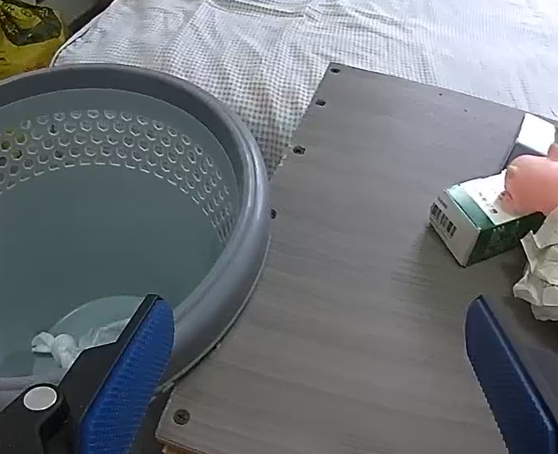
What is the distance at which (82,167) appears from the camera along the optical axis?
37.7cm

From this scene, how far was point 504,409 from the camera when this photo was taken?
0.285 feet

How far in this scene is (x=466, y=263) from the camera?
0.24m

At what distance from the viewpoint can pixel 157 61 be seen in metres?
0.53

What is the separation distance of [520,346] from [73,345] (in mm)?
416

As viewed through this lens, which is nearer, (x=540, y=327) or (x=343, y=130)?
(x=540, y=327)

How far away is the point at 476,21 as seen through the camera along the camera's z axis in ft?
2.18

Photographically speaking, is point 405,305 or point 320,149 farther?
point 320,149

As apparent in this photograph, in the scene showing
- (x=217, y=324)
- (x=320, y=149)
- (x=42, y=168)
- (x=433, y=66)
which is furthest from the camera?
(x=433, y=66)

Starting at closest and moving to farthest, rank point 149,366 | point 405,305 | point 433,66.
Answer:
1. point 149,366
2. point 405,305
3. point 433,66

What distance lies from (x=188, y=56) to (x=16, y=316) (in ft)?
1.17

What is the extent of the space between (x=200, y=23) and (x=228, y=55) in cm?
9.9

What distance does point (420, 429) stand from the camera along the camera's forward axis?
0.622ft

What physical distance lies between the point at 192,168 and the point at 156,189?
0.06m

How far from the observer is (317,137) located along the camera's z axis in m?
0.31

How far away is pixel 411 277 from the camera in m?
0.24

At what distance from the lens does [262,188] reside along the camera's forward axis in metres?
0.26

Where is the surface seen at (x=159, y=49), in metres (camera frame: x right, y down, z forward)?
(-0.154, -0.219, 0.547)

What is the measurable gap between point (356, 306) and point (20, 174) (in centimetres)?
29.4

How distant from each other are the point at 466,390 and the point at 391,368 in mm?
38

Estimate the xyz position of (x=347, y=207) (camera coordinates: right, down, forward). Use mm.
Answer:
(40, -11, 274)

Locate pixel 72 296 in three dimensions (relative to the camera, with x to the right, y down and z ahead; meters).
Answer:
(-0.217, 0.074, 0.456)

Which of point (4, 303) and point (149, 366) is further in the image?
point (4, 303)
